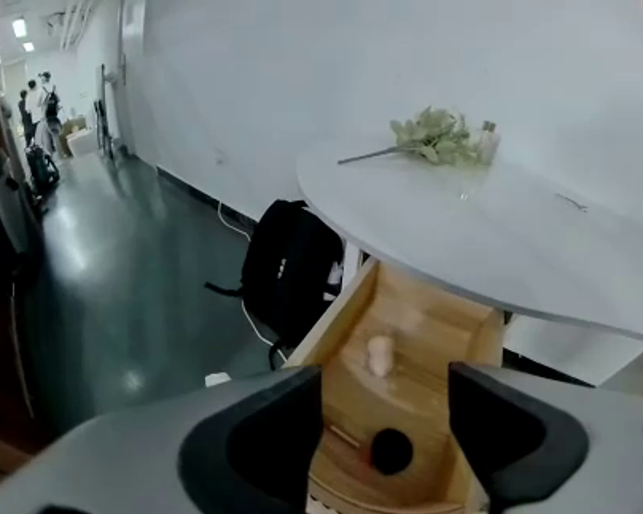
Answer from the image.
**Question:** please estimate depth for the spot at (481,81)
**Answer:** Somewhere near 17.5 inches.

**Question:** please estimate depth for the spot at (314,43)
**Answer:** Somewhere near 27.1 inches.

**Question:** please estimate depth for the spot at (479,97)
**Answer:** Somewhere near 18.4 inches.

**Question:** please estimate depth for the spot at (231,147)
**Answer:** Somewhere near 49.4 inches.

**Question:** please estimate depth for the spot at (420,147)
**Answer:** Somewhere near 14.5 inches.

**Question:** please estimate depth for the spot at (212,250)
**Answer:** Somewhere near 60.2 inches.

